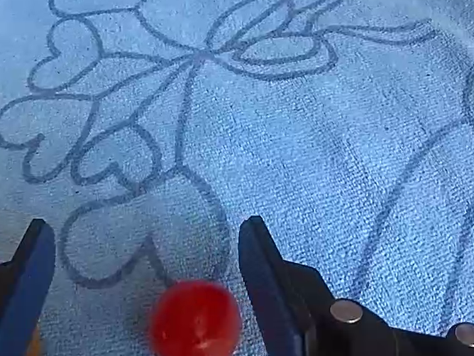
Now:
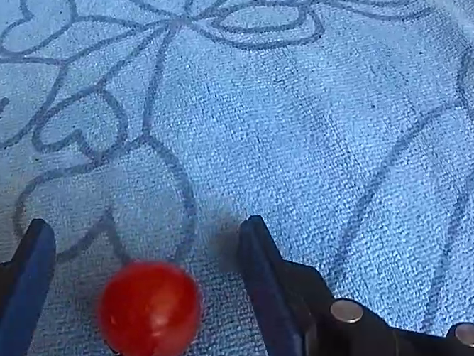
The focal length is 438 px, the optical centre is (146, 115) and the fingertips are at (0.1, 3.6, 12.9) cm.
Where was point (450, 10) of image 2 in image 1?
[454, 31]
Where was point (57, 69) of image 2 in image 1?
[89, 105]
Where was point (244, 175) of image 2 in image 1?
[272, 199]
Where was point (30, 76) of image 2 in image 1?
[64, 112]
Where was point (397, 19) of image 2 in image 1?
[404, 43]
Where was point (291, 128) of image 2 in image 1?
[313, 153]
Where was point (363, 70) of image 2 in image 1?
[376, 95]
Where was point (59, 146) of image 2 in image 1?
[98, 178]
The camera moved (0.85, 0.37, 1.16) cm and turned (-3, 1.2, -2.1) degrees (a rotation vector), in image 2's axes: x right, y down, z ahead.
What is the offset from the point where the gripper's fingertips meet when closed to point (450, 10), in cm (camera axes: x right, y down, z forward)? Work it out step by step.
Match in image 1: (454, 31)
Lens distortion: too large to triangulate
Estimated depth ≈ 16.0 cm
Right of the camera ≈ 13.9 cm
Down from the camera ≈ -4.8 cm
Offset = (right, down, depth) − fingertips = (13.9, -4.8, 16.0) − (0.1, 3.6, 12.9) = (13.8, -8.4, 3.1) cm
If I closed now, would that point be between the fingertips? no
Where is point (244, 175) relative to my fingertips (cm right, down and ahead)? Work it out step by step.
Match in image 1: (272, 199)
Lens distortion: too large to triangulate
Estimated depth ≈ 13.8 cm
Right of the camera = (x − centre x) × depth ÷ focal length = (244 − 146) × 13.8 ÷ 438 = 3.1 cm
Down from the camera = (y − centre y) × depth ÷ focal length = (175 − 115) × 13.8 ÷ 438 = 1.9 cm
Offset = (right, down, depth) − fingertips = (3.1, 1.9, 13.8) − (0.1, 3.6, 12.9) = (3.0, -1.7, 0.9) cm
If I closed now, would that point be between the fingertips? maybe
